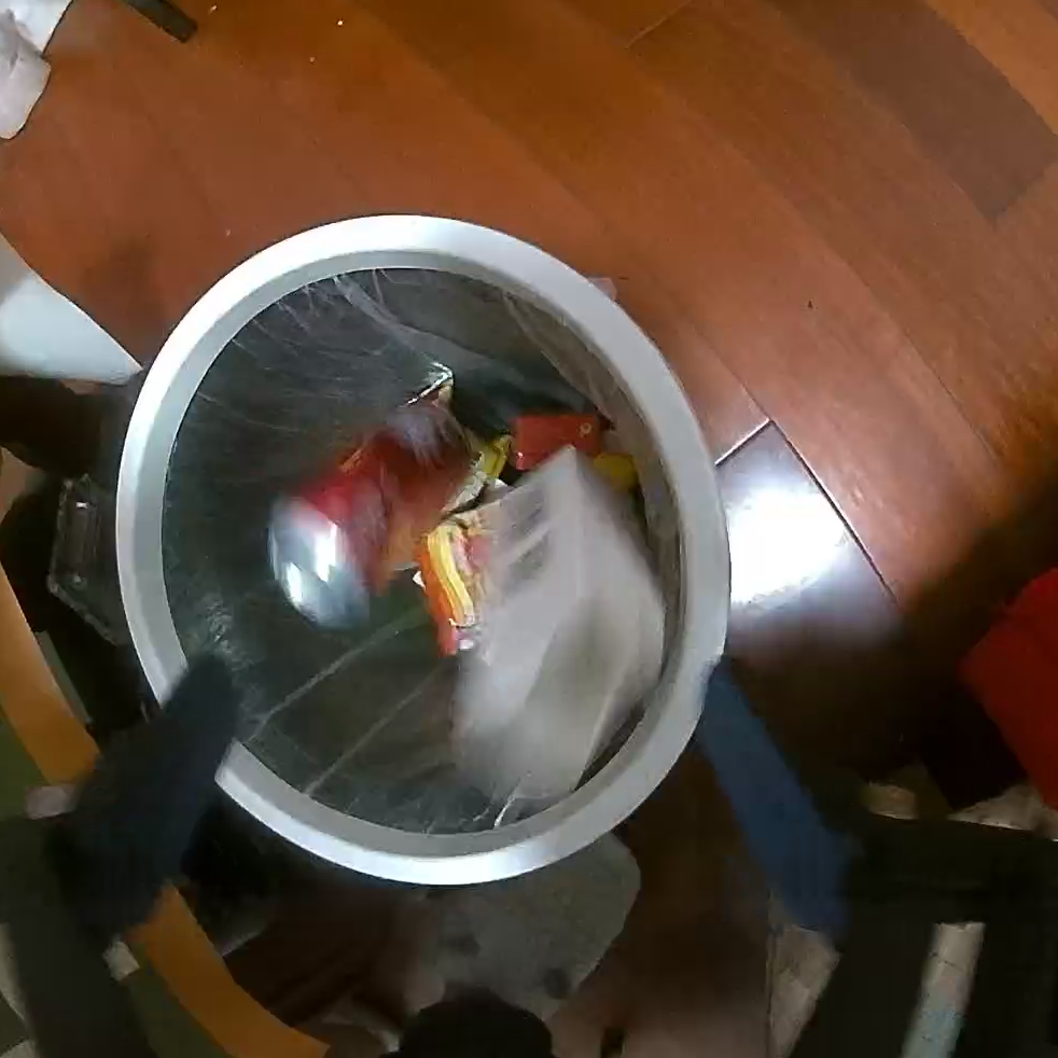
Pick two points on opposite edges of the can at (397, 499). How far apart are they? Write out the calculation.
True size ≈ 14.2 cm
Endpoints: (282, 589), (469, 444)
Size in the image = sqrt((469 - 282)^2 + (589 - 444)^2) = 237 px
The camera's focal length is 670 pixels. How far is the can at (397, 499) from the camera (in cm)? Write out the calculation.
Depth = focal length * true size / size in the image = 670 * 14.2 / 237 = 40.1 cm
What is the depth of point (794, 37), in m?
0.395
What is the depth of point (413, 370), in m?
0.361
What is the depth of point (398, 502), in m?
0.386
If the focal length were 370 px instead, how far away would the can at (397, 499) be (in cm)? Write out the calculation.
Depth = focal length * true size / size in the image = 370 * 14.2 / 237 = 22.2 cm
